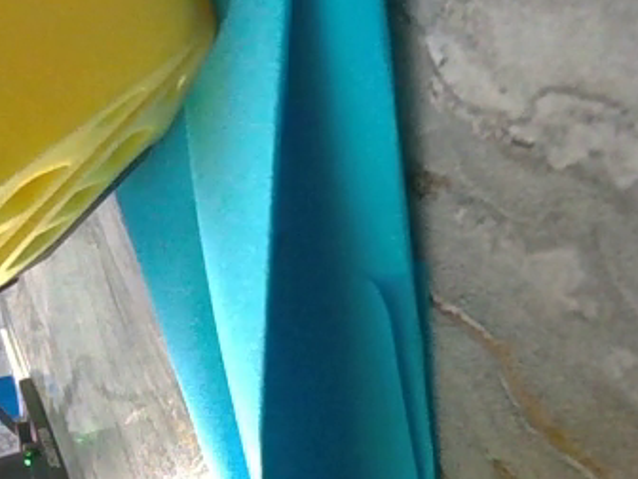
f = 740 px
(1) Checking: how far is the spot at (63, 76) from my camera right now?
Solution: 8 cm.
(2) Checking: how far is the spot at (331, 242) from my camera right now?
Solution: 8 cm.
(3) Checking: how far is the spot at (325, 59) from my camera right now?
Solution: 8 cm.
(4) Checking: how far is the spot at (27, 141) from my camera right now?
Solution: 7 cm.
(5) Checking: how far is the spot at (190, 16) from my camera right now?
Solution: 9 cm.
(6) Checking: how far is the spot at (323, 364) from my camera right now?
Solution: 9 cm.
